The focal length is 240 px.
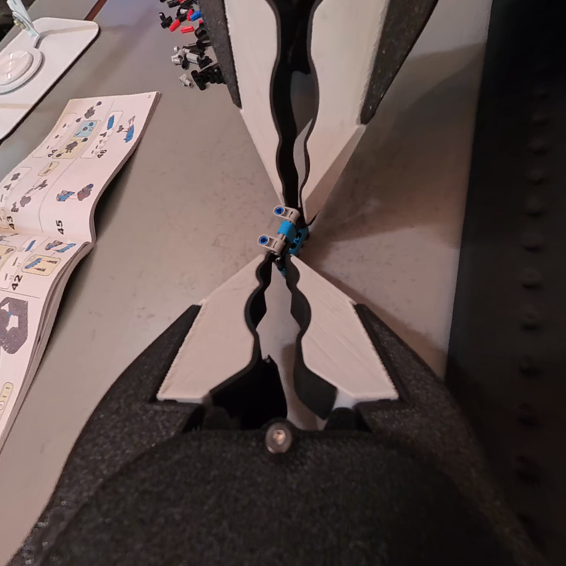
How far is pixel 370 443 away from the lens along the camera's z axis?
51 millimetres

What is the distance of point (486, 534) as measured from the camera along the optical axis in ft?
0.132

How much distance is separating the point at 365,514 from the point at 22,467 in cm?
24.3

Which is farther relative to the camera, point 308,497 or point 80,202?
point 80,202

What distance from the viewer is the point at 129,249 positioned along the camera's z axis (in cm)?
20.7

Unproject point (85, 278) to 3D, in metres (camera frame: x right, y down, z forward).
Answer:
(-0.168, -0.004, 0.206)

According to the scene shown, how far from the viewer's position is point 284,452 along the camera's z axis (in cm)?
5.2

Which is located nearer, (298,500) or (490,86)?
(298,500)

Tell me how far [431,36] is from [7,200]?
42.0 centimetres

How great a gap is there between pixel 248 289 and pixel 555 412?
145 millimetres

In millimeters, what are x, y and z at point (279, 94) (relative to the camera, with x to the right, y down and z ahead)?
(-1, -88, 111)

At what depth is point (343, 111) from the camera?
0.099 meters

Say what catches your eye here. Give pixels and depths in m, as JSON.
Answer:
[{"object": "grey table", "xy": [179, 210], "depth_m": 0.210}, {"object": "black dotted mat", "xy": [520, 272], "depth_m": 0.128}, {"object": "white flat stand", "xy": [38, 46], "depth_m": 0.345}, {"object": "open instruction booklet", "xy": [53, 193], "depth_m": 0.224}, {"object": "small brick assembly", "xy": [285, 229], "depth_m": 0.144}]

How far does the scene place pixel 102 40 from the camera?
32.4cm

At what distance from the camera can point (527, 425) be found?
0.358 ft

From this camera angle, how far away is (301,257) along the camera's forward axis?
176mm

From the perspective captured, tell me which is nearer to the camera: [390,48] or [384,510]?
[384,510]

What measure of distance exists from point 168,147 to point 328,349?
255 millimetres
